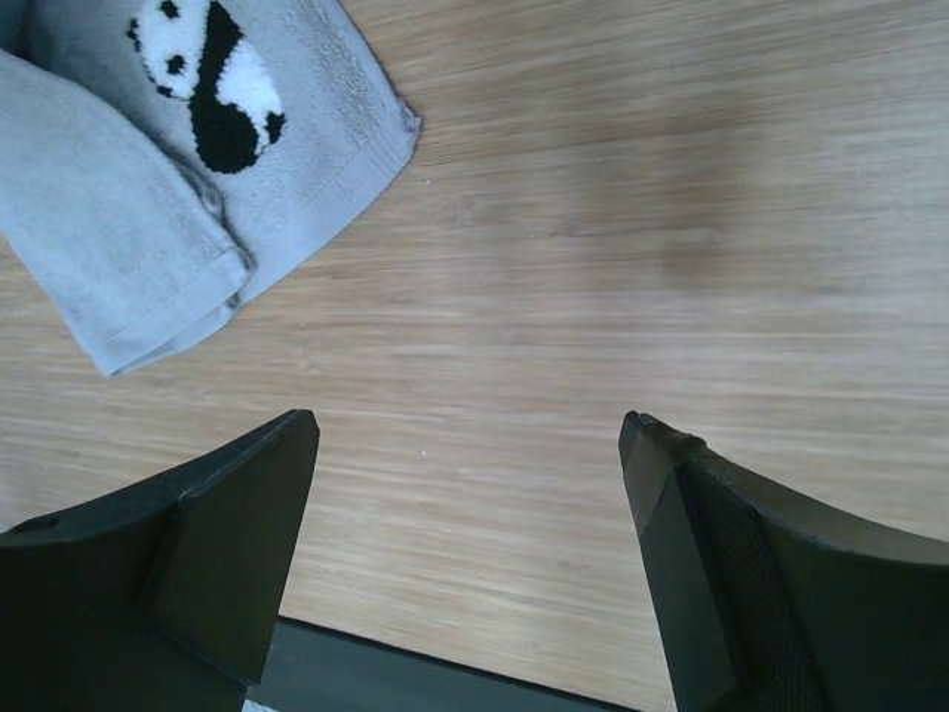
[request] In the approach direction, what's the distance between the fingertips and the towel at x=269, y=97? Answer in a sentence.
[reply] Counting only the direction the gripper points, the towel at x=269, y=97 is ahead of the jaw tips by 0.123 m.
[request] sideways offset the towel at x=269, y=97 vs gripper
Answer in a sentence.
[reply] The left/right gap between the gripper fingers and the towel at x=269, y=97 measures 0.073 m left.
